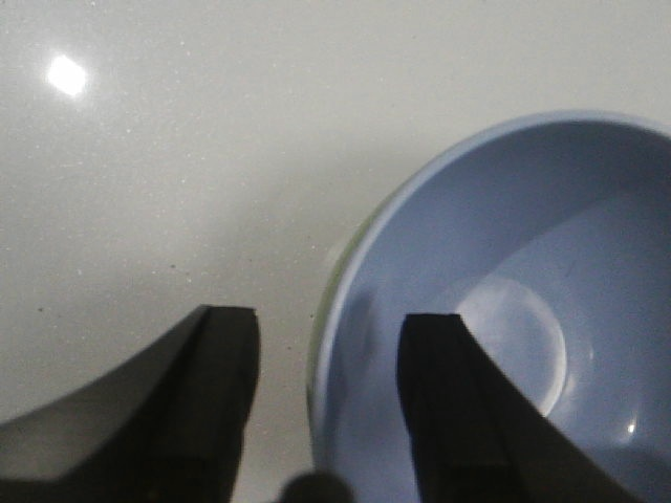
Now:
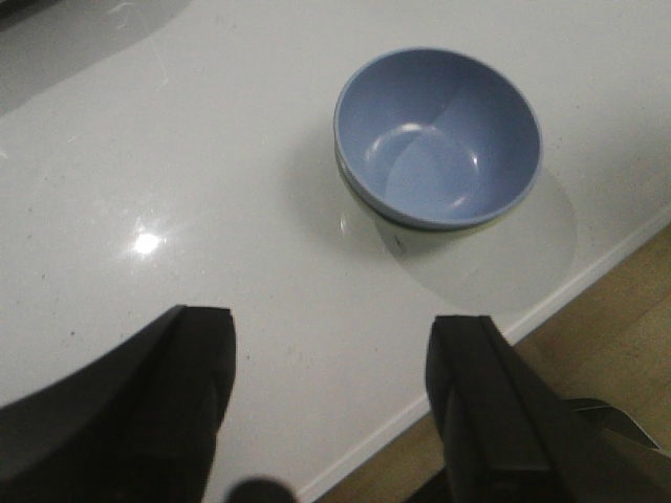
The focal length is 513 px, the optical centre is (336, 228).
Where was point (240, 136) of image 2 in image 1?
[91, 200]
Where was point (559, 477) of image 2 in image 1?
on the gripper
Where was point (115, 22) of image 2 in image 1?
out of view
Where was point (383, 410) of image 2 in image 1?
out of view
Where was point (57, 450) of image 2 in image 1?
on the gripper
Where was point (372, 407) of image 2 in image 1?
out of view
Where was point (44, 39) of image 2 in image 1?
out of view
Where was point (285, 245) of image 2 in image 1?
hidden
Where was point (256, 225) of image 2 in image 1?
hidden
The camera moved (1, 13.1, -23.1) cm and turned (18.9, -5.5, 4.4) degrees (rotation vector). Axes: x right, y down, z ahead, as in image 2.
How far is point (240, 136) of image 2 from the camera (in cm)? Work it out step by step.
Same point in image 1: (91, 200)
Lens distortion: small
With the camera's turn undone = (91, 200) rotated by (-18.9, 5.5, -4.4) degrees = (146, 388)
Disparity in y = 388 - 136 = 252 px
Pixels from centre = 388 - 228 = 160 px
Depth = (focal length * move down - pixels from centre * move ahead) / disparity = (513 * 13.1 - 160 * (-23.1)) / 252 = (6720.3 - (-3696)) / 252 = 10416.3 / 252 = 41.3 cm
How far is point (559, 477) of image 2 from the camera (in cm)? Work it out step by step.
Same point in image 1: it moves with the camera, so can't triangulate
Depth by eye: about 6.9 cm
